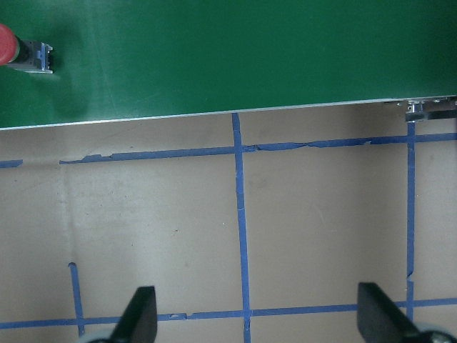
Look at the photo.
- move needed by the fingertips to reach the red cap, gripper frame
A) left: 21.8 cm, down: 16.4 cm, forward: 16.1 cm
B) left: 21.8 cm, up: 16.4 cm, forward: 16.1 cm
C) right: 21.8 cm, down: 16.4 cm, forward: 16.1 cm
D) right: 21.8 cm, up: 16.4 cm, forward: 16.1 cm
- B
